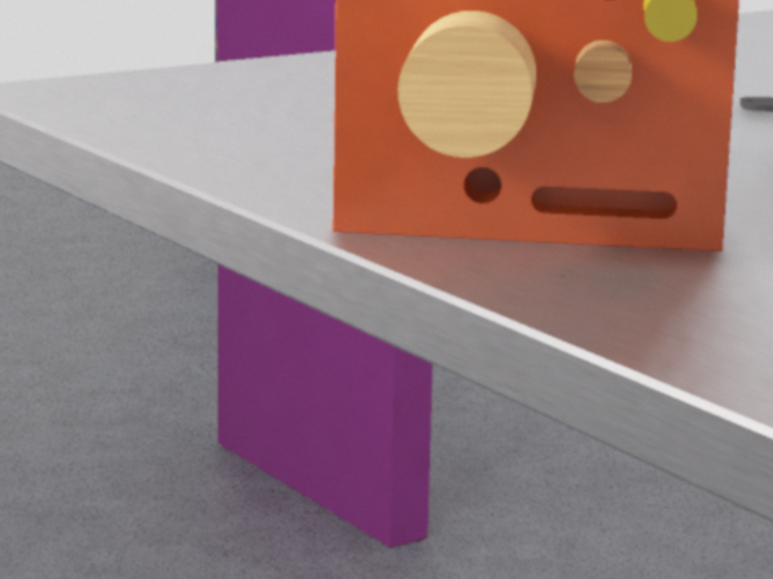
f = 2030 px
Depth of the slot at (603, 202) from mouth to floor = 1.5 centimetres
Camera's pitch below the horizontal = 16 degrees
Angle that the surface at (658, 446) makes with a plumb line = 0 degrees
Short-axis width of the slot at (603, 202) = 1.2 centimetres
